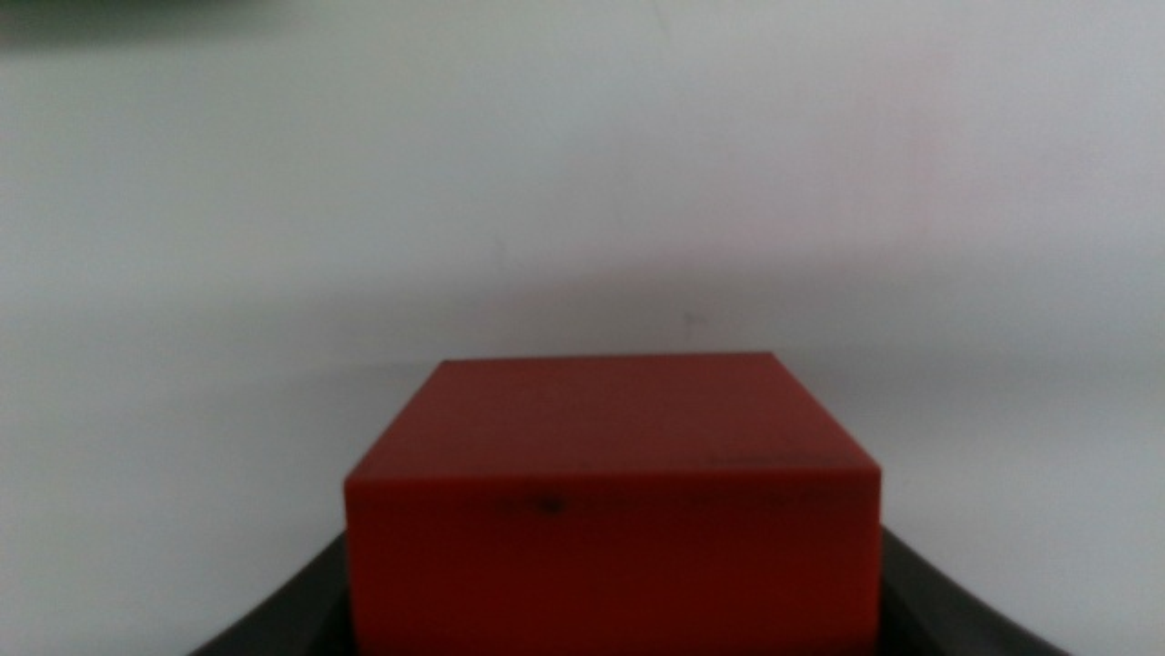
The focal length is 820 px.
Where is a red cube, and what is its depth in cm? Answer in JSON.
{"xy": [612, 520], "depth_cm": 7.7}
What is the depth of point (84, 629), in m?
0.132
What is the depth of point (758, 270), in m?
0.120
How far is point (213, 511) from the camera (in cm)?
12.8
